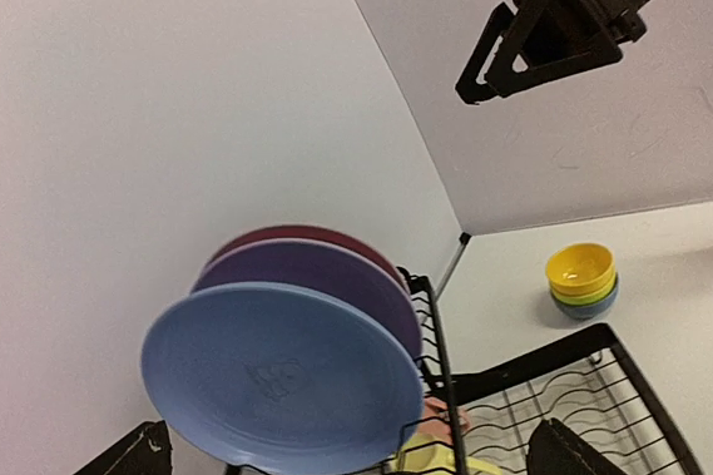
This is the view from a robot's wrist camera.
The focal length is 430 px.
Input: To approach the yellow mug at 421,454 from its side facing away from the gripper, should you come in from the left or right, in the camera's view?
Output: Right
Input: If the yellow mug at 421,454 switched sides relative to the gripper, would it end up on the camera's right?
Output: No
